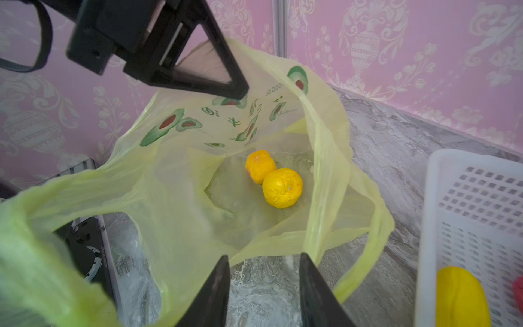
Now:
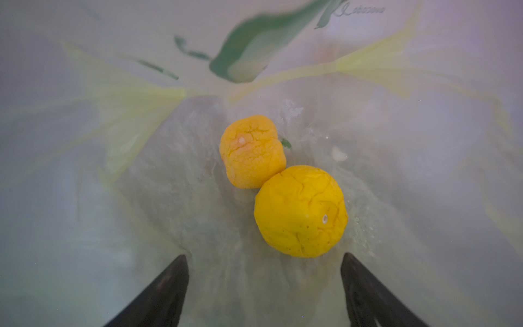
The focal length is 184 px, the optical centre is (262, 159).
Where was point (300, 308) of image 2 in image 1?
[279, 232]
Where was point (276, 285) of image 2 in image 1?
[270, 222]
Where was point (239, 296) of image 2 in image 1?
[252, 224]
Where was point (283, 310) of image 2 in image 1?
[271, 231]
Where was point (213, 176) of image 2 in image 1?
[246, 176]
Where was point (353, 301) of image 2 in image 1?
on the gripper
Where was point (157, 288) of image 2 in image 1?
on the gripper
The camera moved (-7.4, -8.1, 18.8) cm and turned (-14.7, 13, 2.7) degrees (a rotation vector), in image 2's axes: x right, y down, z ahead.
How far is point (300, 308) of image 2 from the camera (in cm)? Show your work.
Match in image 1: (279, 232)
Lens distortion: small, but non-square pixels can throw off triangulation
Depth by eye ≈ 15.2 cm
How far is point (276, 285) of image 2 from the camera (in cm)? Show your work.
Match in image 1: (270, 222)
Lens distortion: small, but non-square pixels can throw off triangulation
Depth by eye ≈ 15.8 cm
